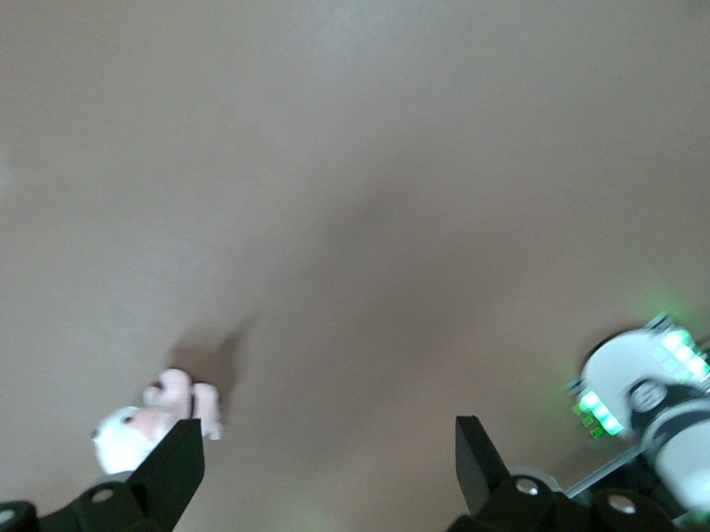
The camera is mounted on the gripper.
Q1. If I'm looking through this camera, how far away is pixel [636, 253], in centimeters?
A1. 62 centimeters

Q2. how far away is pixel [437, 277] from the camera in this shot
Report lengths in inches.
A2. 25 inches

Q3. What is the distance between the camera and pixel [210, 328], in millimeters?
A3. 672 millimeters

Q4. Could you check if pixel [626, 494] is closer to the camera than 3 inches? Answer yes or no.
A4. no

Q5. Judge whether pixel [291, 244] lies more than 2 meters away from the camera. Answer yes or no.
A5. no

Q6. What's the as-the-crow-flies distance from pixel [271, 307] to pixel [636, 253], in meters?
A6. 0.54 meters

